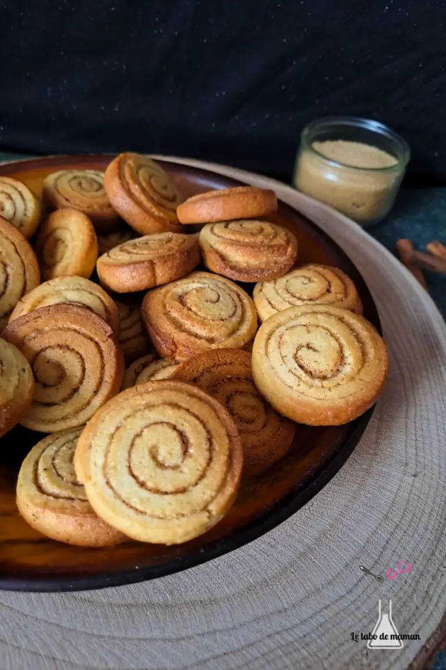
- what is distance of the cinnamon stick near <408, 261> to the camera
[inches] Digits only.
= 19.8
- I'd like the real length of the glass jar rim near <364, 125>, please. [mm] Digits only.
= 70
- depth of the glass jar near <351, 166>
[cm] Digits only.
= 48.9
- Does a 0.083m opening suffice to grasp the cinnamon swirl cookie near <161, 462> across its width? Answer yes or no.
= Yes
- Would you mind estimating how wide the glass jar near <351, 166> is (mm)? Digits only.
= 68
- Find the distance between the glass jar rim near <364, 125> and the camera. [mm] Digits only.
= 530
